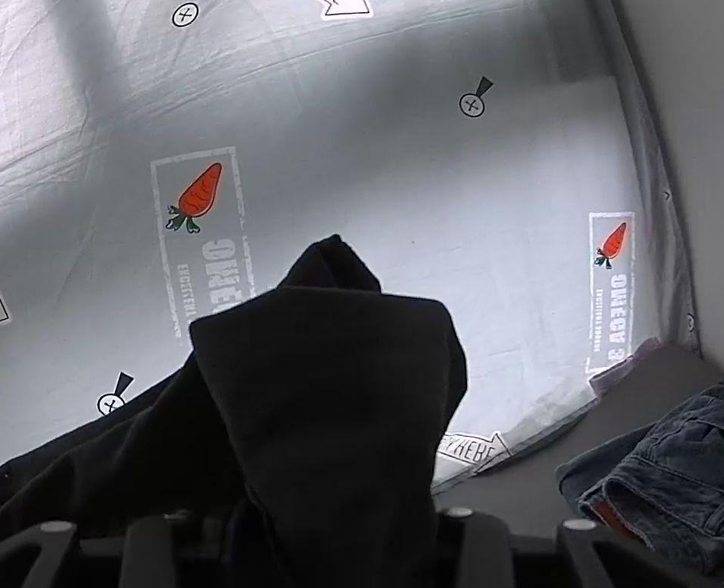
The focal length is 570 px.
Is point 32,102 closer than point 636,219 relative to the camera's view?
Yes

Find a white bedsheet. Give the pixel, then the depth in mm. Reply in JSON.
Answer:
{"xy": [43, 165], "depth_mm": 475}

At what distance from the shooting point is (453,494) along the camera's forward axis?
2.151 feet

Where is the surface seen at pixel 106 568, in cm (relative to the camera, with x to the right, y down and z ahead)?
(-4.4, 4.7, 8.0)

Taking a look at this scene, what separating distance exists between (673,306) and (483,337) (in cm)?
28.8

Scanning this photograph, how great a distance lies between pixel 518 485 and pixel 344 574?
594mm

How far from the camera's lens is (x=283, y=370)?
0.373 ft

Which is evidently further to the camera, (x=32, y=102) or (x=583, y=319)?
(x=583, y=319)

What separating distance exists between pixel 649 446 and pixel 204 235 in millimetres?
457

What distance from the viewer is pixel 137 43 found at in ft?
1.570

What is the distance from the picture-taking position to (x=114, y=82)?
1.571 feet

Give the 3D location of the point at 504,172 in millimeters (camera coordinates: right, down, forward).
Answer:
(158, -136, 597)

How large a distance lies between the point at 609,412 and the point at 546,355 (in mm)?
122

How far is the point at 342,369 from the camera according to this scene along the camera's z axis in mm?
114

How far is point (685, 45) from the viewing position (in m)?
0.505

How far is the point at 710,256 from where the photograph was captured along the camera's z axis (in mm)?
597

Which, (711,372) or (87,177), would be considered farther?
(711,372)

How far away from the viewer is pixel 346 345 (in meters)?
0.116
